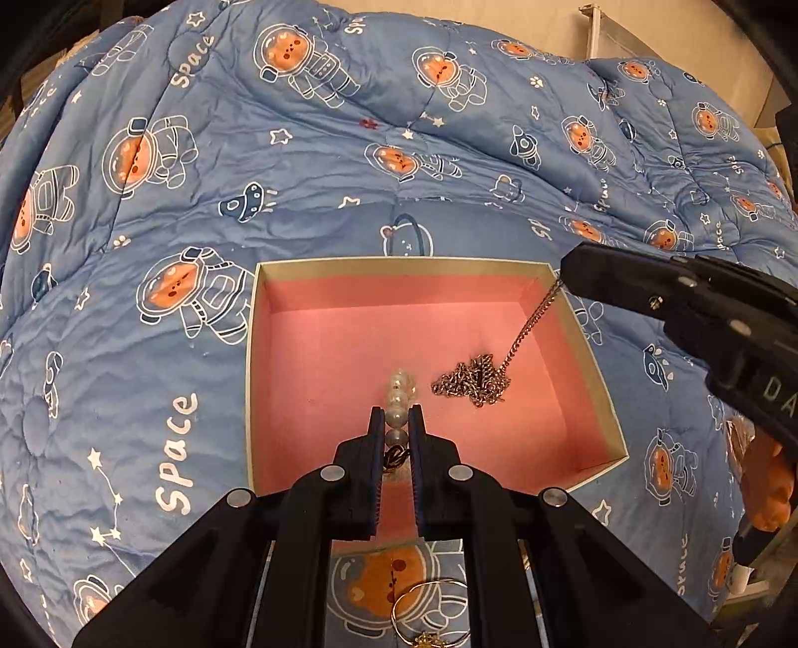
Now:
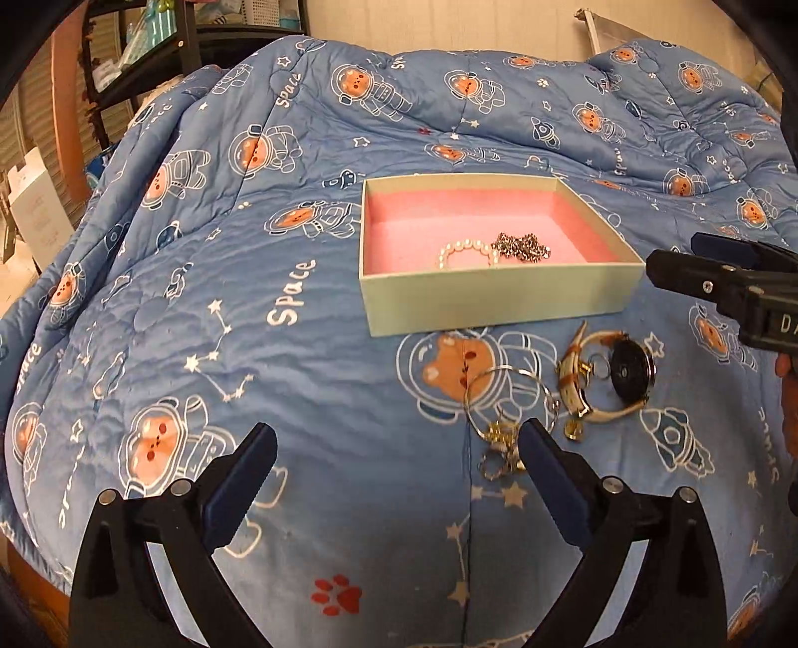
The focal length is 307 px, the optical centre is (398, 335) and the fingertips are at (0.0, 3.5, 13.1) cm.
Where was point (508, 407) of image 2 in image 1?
[435, 617]
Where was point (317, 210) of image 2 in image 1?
[202, 274]
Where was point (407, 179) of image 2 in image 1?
[325, 261]
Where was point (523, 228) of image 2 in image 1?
[483, 332]
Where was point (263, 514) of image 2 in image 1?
out of view
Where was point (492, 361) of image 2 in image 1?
[422, 571]
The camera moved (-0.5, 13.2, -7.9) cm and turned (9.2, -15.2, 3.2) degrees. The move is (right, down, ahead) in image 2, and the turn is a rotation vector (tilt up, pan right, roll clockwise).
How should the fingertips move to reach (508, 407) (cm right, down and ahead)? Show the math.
In image 1: (435, 617)
Lens distortion: too large to triangulate
Depth by eye ~ 15.8 cm
Right of the camera ~ 6.1 cm
Down from the camera ~ 4.0 cm
Offset = (right, down, depth) - fingertips = (6.1, 4.0, 15.8) - (0.0, 3.5, 13.1) = (6.1, 0.5, 2.7) cm
Would the fingertips close on that exact spot? no
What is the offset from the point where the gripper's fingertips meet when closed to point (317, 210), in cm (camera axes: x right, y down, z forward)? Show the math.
In image 1: (202, 274)
Lens distortion: large, but it has little effect on this depth
Corrected for the turn = (202, 274) rotated by (-9.2, 15.2, -3.2) degrees = (303, 336)
Parallax in y = 336 - 210 = 126 px
Pixels from centre = 336 - 335 = 1 px
Depth = (focal length * move down - pixels from centre * move ahead) / parallax = (307 * 13.2 - 1 * (-7.9)) / 126 = (4052.4 - (-7.9)) / 126 = 4060.3 / 126 = 32.2 cm
Right of the camera ~ -9.2 cm
Down from the camera ~ -14.4 cm
Offset = (right, down, depth) - fingertips = (-9.2, -14.4, 32.2) - (0.0, 3.5, 13.1) = (-9.2, -17.9, 19.1) cm
Would the fingertips close on that exact spot? no
